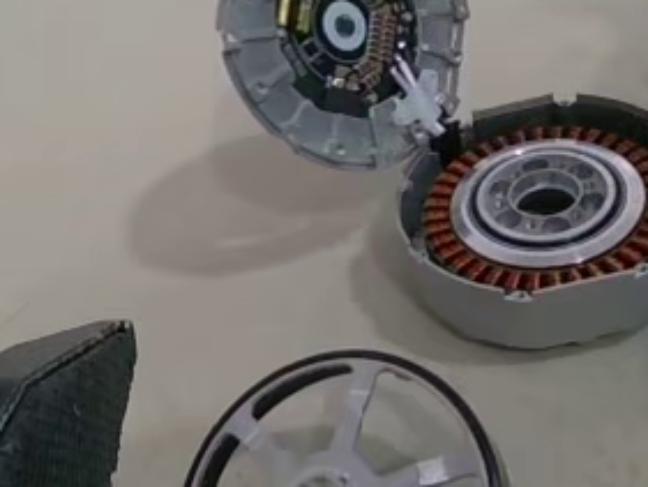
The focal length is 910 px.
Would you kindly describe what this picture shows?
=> The picture shows the parts of what appears to be a disassembled electric motor resting on a pale surface, with a dark textured object intruding at the lower left.
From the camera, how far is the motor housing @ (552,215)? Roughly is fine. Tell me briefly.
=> Approximately 26 centimeters.
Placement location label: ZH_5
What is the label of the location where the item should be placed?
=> The item should be placed at the location labelled ZH_5.
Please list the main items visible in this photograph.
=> The photograph shows a round metal housing containing copper windings, a round metal cover with electronic components, a spoked wheel-like part with a dark rim, and a dark textured object at the lower left.
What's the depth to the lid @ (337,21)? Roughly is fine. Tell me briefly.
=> The camera is 27 centimeters from the lid @ (337,21).
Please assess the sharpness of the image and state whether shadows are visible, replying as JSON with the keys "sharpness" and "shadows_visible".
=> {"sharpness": "somewhat soft", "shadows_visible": true}
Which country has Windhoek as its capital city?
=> Windhoek is the capital city of Namibia.
